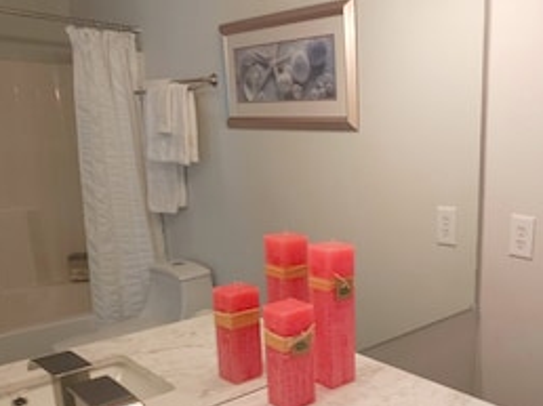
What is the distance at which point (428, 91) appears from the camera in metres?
1.51

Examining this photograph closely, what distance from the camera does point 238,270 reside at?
48.2 inches

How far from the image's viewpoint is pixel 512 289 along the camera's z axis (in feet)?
5.03

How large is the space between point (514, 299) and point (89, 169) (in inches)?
43.9

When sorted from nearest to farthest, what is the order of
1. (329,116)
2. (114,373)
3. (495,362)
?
(114,373), (329,116), (495,362)

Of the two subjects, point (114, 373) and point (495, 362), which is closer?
point (114, 373)

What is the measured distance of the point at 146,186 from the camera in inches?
43.7

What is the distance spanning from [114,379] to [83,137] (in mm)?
388

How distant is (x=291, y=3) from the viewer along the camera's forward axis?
4.32 ft

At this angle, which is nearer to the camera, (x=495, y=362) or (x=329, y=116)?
(x=329, y=116)

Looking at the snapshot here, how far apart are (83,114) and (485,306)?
1.15 metres

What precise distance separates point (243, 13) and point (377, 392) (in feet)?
2.56

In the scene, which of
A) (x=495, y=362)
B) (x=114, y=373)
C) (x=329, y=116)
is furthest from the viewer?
(x=495, y=362)

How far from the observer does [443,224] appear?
157 centimetres

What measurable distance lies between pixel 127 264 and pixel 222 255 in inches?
7.4

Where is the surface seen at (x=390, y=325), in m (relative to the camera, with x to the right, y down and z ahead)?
(0.31, 0.32, 1.48)

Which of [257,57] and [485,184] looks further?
[485,184]

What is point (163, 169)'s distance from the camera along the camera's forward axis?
1133mm

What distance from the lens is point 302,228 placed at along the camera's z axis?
1295 millimetres

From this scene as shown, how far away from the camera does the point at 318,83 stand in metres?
1.34

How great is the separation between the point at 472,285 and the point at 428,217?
0.27m

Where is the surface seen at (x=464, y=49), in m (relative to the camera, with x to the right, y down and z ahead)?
(0.51, -0.40, 1.53)

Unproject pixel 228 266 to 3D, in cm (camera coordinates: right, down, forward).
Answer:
(-7, 13, 121)
